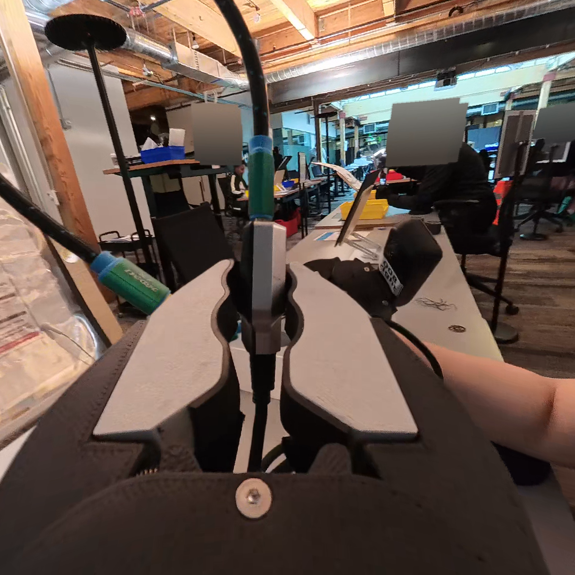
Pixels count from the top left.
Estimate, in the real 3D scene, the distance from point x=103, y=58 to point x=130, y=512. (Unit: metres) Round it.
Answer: Going straight from point x=103, y=58 to point x=130, y=512 covers 5.9 m.
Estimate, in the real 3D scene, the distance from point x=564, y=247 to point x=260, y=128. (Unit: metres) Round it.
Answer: Going straight from point x=564, y=247 to point x=260, y=128 covers 4.2 m.
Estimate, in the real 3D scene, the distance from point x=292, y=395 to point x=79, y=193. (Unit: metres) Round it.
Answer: Going straight from point x=292, y=395 to point x=79, y=193 covers 3.3 m.
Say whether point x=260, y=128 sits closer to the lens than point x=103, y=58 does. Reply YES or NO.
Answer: YES.
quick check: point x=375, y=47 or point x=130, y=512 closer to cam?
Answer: Depth-wise, of point x=375, y=47 and point x=130, y=512, the nearer is point x=130, y=512.
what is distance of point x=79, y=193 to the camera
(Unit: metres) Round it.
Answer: Seen from the camera, point x=79, y=193 lies at a depth of 2.7 m.
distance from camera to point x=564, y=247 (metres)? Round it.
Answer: Point x=564, y=247 has a depth from the camera of 3.3 m.
